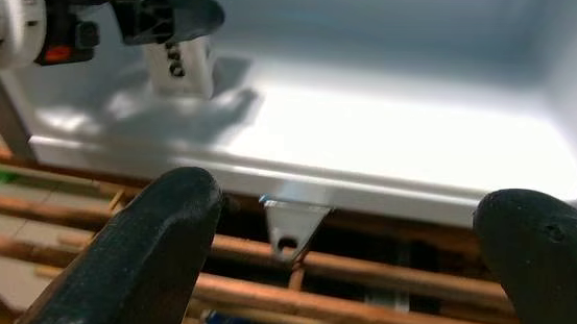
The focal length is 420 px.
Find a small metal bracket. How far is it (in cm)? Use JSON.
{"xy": [292, 222], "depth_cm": 25.5}
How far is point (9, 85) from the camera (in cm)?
24.8
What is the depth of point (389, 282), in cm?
23.4
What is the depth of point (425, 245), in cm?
26.2
